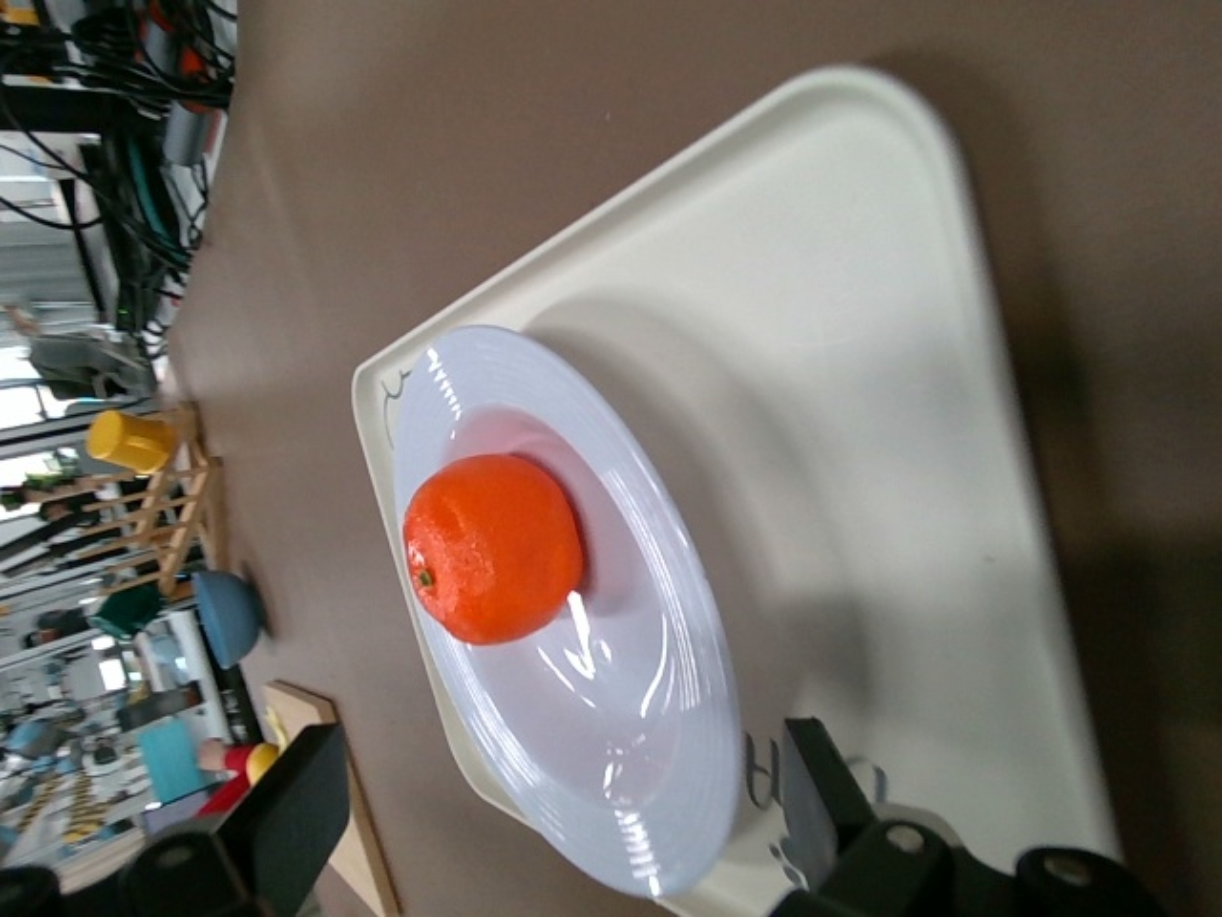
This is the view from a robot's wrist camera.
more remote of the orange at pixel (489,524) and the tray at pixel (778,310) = orange
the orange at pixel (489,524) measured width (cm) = 7
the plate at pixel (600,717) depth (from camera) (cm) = 32
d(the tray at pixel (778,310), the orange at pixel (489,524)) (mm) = 128
